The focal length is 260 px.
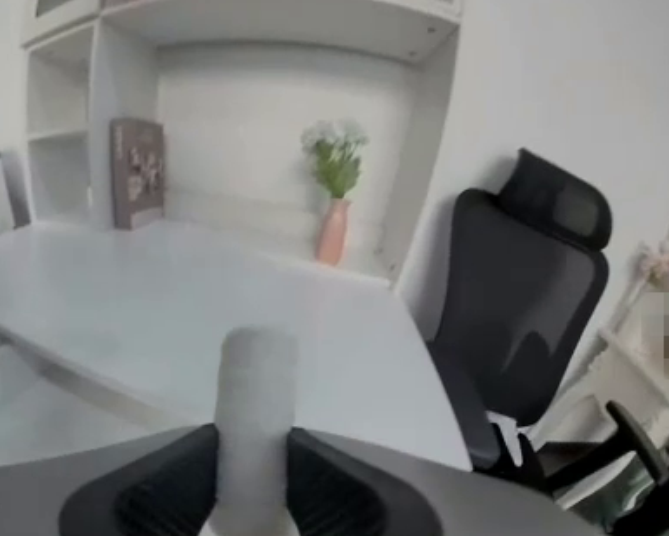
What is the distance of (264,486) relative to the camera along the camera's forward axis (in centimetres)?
8.4

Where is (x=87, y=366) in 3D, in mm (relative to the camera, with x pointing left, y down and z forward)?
(235, 93, 170)

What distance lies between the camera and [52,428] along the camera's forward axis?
6.82 inches

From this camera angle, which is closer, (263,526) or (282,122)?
(263,526)

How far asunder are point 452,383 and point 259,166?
659mm

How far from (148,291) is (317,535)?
1.232 ft

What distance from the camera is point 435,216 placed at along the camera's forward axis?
2.387 ft

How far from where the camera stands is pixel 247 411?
9.1cm

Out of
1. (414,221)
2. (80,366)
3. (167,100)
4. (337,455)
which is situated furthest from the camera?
(167,100)

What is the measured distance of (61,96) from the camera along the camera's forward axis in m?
0.442

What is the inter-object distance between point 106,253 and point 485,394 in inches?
39.77

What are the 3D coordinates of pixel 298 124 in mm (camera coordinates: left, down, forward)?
(79, -374, 653)

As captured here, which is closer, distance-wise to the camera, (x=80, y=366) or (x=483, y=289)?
(x=80, y=366)

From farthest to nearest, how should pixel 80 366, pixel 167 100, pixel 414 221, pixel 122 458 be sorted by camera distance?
pixel 167 100, pixel 414 221, pixel 80 366, pixel 122 458

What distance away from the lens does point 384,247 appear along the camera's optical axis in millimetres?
685

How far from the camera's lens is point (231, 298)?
1.210ft

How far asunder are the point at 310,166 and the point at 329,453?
0.700m

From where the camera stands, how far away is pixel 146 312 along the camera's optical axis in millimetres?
278

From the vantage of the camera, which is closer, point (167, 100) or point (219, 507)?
point (219, 507)

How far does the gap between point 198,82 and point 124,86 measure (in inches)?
7.93

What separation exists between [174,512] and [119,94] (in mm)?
777

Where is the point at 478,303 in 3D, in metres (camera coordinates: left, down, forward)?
(-0.381, 0.084, 0.683)

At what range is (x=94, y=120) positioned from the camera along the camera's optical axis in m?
0.388
